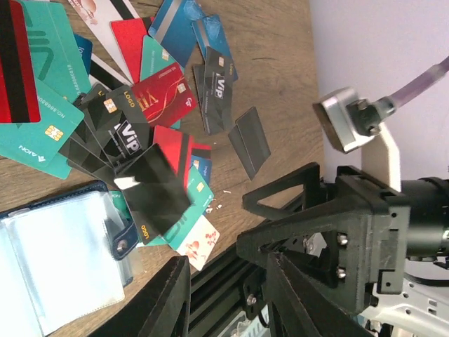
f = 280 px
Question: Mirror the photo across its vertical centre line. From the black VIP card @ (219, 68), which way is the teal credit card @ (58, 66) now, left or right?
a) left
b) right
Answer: b) right

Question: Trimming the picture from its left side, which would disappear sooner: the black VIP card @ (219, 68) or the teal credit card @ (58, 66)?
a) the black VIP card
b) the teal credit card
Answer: b) the teal credit card

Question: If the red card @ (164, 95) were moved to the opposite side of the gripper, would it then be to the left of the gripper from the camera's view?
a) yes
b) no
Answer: b) no

